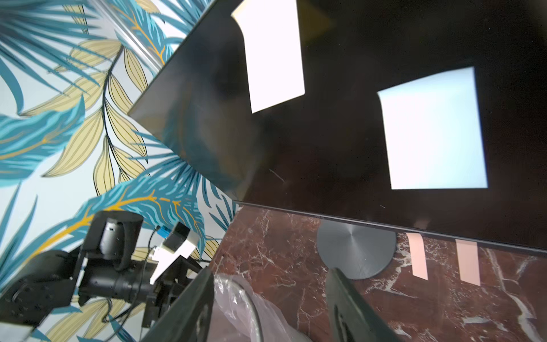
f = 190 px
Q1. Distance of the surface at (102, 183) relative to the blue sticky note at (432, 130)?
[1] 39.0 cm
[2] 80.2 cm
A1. 2

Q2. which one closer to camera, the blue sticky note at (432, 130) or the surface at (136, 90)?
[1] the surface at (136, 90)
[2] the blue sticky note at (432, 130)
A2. 2

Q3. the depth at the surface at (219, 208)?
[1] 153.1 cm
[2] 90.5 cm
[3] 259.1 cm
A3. 2

